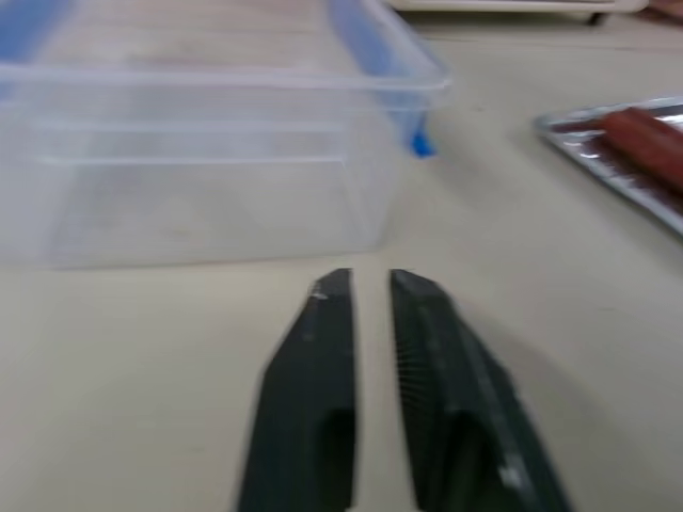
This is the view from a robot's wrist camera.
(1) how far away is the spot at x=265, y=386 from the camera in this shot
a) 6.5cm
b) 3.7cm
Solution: a
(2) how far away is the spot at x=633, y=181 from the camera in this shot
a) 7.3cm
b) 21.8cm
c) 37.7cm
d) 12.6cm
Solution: b
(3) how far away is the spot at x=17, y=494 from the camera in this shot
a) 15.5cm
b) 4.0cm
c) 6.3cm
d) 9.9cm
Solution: d
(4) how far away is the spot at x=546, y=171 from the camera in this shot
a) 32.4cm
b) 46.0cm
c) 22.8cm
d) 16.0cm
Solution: c
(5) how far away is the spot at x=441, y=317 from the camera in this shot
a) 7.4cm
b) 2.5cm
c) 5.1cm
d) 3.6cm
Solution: a
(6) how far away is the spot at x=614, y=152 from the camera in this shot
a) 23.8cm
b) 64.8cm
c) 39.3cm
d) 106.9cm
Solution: a
